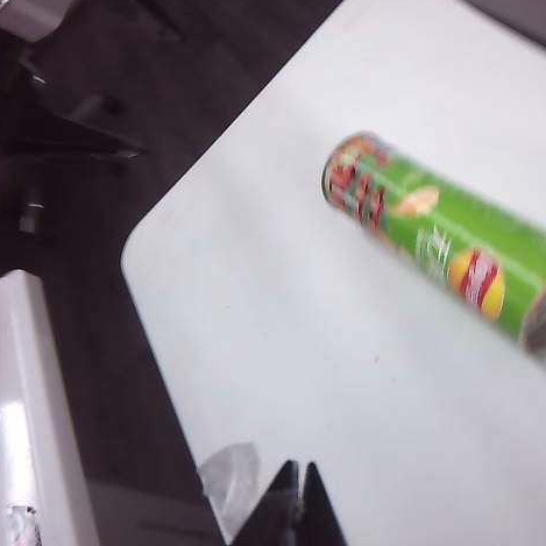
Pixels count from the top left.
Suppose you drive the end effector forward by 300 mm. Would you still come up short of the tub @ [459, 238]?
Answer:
No
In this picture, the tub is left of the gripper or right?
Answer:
right
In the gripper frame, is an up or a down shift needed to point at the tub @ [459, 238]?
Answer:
Down
